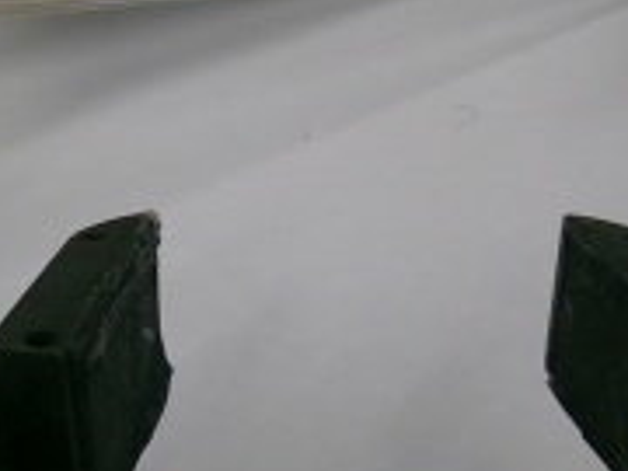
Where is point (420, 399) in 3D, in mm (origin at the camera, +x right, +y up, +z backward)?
(25, -38, -174)

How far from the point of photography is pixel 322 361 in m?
0.181

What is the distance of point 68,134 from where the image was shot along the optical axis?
242 mm

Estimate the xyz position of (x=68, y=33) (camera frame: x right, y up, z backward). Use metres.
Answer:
(-0.091, 0.075, -0.283)

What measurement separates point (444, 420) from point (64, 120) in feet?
0.512

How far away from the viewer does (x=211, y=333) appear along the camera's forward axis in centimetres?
18.7

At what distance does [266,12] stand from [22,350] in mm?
239

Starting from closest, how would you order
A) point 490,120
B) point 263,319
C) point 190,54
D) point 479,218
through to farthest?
point 263,319
point 479,218
point 490,120
point 190,54

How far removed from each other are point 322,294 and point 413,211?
1.59 inches

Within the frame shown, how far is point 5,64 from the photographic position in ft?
0.883

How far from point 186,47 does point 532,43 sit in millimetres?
124

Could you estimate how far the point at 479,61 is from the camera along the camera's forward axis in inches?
10.52

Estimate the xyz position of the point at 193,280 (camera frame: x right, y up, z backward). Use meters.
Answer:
(-0.032, -0.012, -0.199)

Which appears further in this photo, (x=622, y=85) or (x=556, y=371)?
(x=622, y=85)

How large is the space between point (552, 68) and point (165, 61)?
13.5 centimetres

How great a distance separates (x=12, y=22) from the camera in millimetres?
288

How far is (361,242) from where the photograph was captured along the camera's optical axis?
0.684 ft

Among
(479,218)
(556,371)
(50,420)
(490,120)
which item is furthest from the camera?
(490,120)

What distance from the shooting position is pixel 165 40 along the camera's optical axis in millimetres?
278

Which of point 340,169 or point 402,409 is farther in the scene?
point 340,169

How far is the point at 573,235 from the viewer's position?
0.098 m

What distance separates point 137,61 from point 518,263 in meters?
0.151
